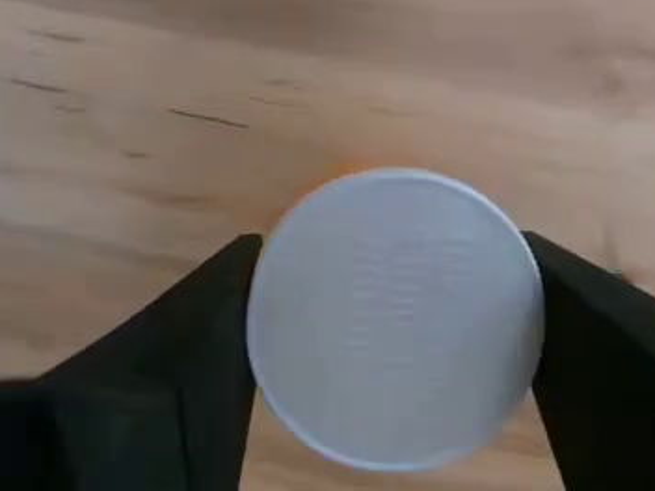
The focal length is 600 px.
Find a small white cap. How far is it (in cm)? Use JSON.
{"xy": [395, 331], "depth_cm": 8.7}
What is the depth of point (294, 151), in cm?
16.1
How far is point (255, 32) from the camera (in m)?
0.158
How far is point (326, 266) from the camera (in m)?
0.087
